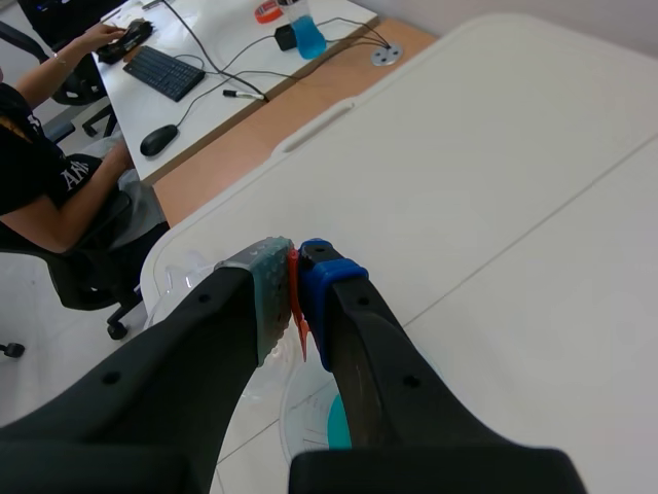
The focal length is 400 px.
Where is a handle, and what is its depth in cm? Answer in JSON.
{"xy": [323, 120], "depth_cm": 50.2}
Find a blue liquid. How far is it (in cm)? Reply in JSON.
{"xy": [312, 43], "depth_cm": 94.8}
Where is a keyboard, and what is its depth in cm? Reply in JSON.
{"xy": [170, 76], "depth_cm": 113.1}
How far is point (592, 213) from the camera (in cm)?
31.6
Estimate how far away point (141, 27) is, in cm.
138.5
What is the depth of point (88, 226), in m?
1.030
